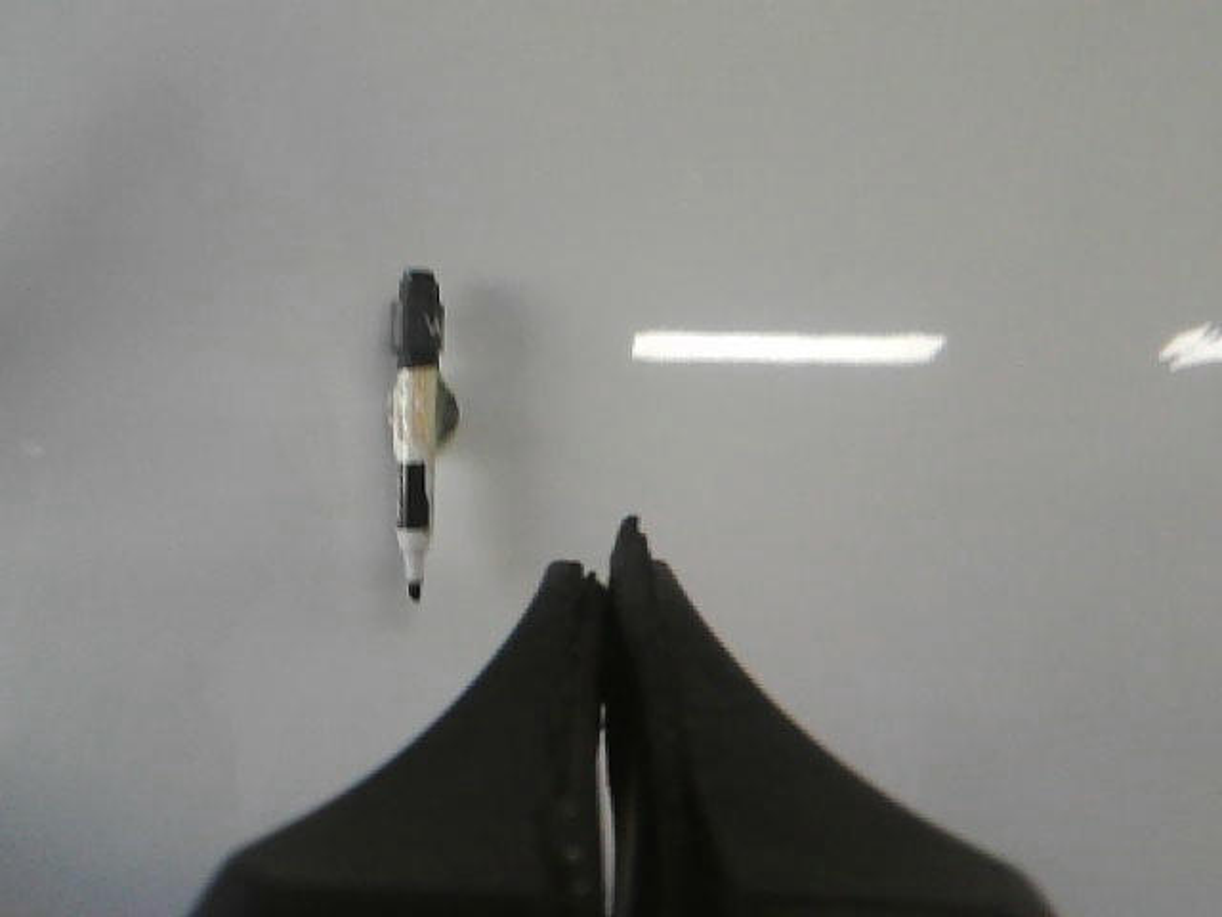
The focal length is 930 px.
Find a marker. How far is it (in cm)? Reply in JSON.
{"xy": [417, 316], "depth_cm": 37.2}
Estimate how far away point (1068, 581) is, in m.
0.410
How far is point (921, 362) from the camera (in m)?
0.408
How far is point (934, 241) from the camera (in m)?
0.408
